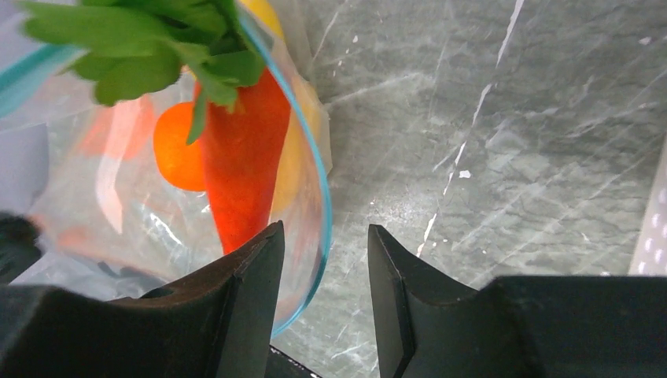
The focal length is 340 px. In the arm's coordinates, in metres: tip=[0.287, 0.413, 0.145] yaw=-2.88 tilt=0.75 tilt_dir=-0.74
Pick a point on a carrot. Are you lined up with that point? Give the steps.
Carrot: at (241, 139)
Going straight down, the gripper lands at: (410, 172)
Error right in the picture ≈ -0.038 m
Error up in the picture ≈ 0.038 m
Picture right, in the arm's axes = (cos(yaw), sin(yaw)) = (cos(-2.88), sin(-2.88)) = (-0.966, -0.259)
Picture up, in the arm's axes = (-sin(yaw), cos(yaw)) = (0.259, -0.966)
Move = error right × picture right + error up × picture up = -0.038 × (-0.966, -0.259) + 0.038 × (0.259, -0.966) = (0.047, -0.027) m
New position = tip + move = (0.287, 0.413) + (0.047, -0.027) = (0.334, 0.386) m
Distance to move = √(0.047² + (-0.027)²) = 0.054 m
Lined up (within 0.02 m)? 0.054 ≥ 0.02, so no
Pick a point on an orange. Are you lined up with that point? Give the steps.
Orange: at (177, 155)
Going straight down, the gripper lands at: (410, 172)
Error right in the picture ≈ -0.170 m
Error up in the picture ≈ 0.011 m
Picture right, in the arm's axes = (cos(yaw), sin(yaw)) = (cos(-2.88), sin(-2.88)) = (-0.966, -0.259)
Picture up, in the arm's axes = (-sin(yaw), cos(yaw)) = (0.259, -0.966)
Move = error right × picture right + error up × picture up = -0.170 × (-0.966, -0.259) + 0.011 × (0.259, -0.966) = (0.167, 0.033) m
New position = tip + move = (0.287, 0.413) + (0.167, 0.033) = (0.454, 0.446) m
Distance to move = √(0.167² + 0.033²) = 0.170 m
Lined up (within 0.02 m)? 0.170 ≥ 0.02, so no
